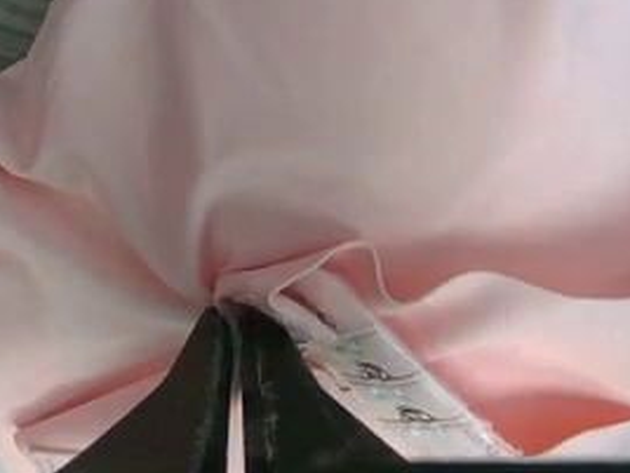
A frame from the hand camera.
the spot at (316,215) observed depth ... 15 cm
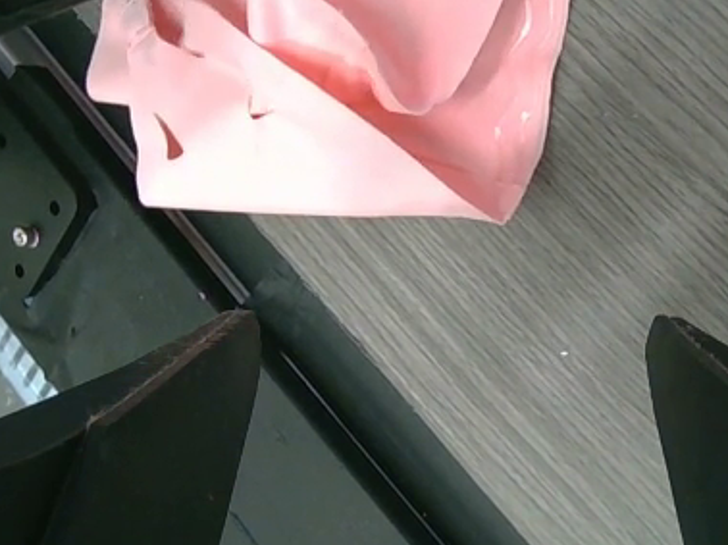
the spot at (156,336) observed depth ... 32 cm
